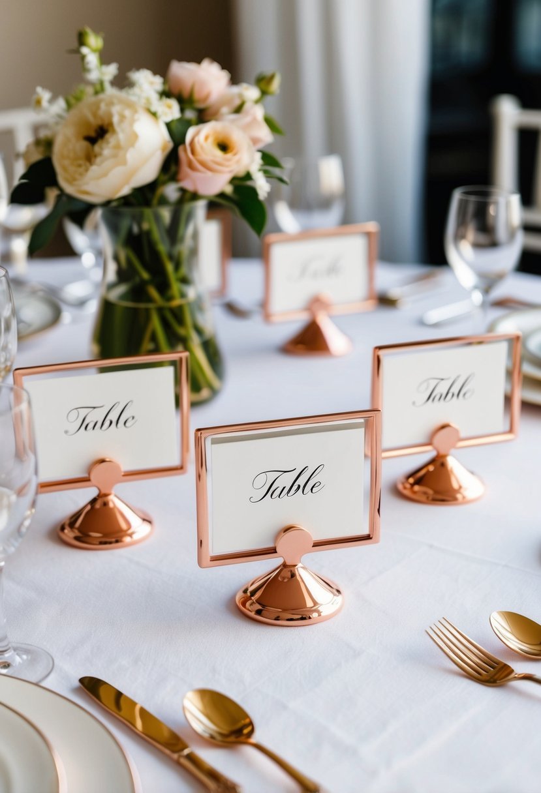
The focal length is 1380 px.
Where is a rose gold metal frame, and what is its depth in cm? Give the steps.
Location: (279, 424)
Edge pixels: (198, 511), (381, 458)
Size in pixels = √((381 − 198)² + (511 − 458)²) = 191 px
Physical size ≈ 13.5 cm
Distance = focal length × physical size / size in pixels = 1380 × 13.5 / 191 = 97.5 cm
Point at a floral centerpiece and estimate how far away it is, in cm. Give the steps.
Location: (151, 190)
Edge pixels: (145, 69), (192, 399)
Size in pixels = √((192 − 145)² + (399 − 69)²) = 333 px
Physical size ≈ 29.0 cm
Distance = focal length × physical size / size in pixels = 1380 × 29.0 / 333 = 120.2 cm
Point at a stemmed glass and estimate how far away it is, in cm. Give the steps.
Location: (482, 238)
Edge pixels: (484, 327), (487, 187)
Size in pixels = √((487 − 484)² + (327 − 187)²) = 140 px
Physical size ≈ 13.2 cm
Distance = focal length × physical size / size in pixels = 1380 × 13.2 / 140 = 130.1 cm
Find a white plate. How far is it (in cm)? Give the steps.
Location: (34, 310)
Edge pixels: (24, 284), (41, 330)
Size in pixels = √((41 − 24)² + (330 − 284)²) = 49 px
Physical size ≈ 5.3 cm
Distance = focal length × physical size / size in pixels = 1380 × 5.3 / 49 = 149.3 cm
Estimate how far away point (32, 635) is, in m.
0.967
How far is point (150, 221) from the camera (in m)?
1.204
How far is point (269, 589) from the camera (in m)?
0.988
